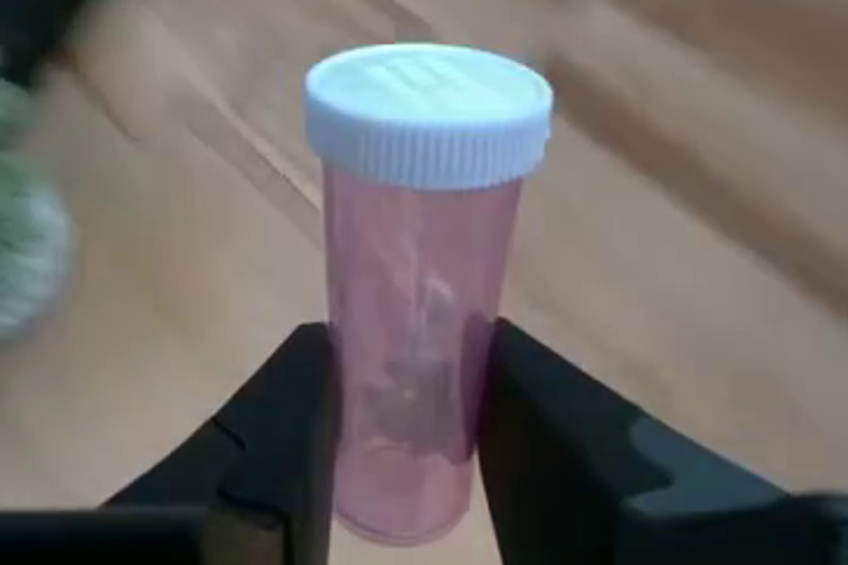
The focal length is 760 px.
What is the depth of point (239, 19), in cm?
35.9
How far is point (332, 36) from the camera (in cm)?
33.3
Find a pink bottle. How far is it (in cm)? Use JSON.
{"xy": [419, 278], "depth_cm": 8.6}
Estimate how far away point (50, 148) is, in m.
0.399
